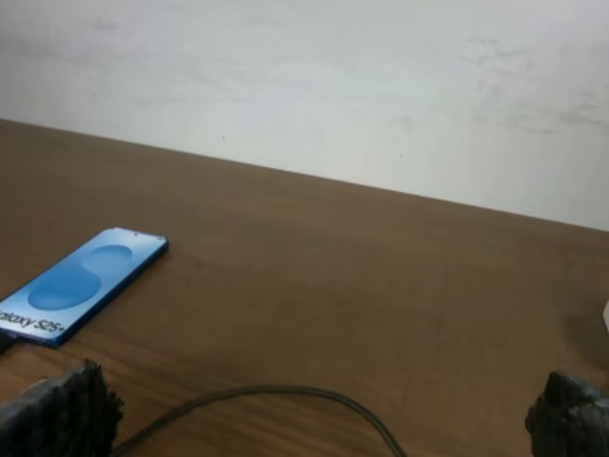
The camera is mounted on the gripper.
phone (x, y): (73, 288)
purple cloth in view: No.
